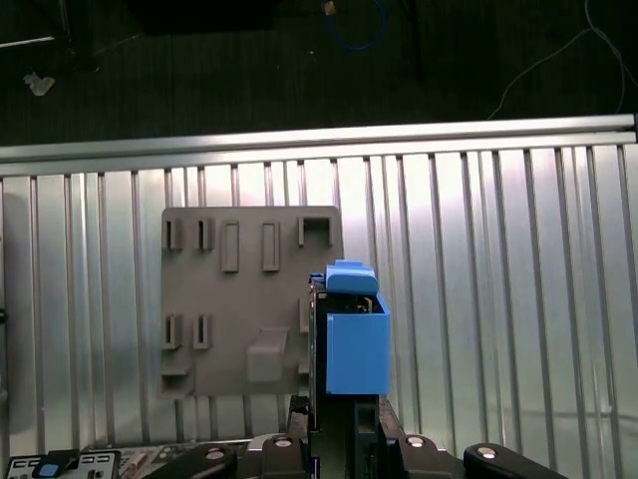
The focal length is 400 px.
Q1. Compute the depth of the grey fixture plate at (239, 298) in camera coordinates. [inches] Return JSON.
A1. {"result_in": 17.8}

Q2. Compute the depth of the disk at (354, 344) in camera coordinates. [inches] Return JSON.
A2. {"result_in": 4.6}

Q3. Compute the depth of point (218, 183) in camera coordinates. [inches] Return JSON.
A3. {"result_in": 18.3}

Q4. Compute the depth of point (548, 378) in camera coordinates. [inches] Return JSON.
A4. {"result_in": 18.5}

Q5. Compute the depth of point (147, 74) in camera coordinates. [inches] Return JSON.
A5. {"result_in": 49.2}

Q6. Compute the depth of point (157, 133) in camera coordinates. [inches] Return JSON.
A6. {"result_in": 49.1}

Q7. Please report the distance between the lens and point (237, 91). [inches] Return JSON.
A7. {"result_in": 49.4}

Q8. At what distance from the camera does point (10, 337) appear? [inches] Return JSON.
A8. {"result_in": 17.8}

